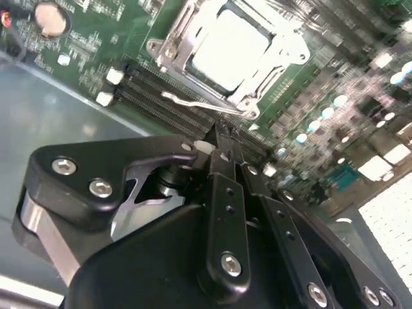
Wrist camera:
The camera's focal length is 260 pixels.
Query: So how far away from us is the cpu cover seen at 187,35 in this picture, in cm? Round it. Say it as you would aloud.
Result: Seventeen centimetres.
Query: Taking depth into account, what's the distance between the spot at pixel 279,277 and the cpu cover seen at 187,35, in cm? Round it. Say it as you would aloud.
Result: Sixteen centimetres.
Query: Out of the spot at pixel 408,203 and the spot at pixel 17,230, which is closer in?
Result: The spot at pixel 17,230.
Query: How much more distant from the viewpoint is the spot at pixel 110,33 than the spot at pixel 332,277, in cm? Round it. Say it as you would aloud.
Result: Nine centimetres.
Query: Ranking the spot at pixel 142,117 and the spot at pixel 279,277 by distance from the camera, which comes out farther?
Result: The spot at pixel 142,117.
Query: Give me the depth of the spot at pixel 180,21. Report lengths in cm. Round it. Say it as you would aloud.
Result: Seventeen centimetres.
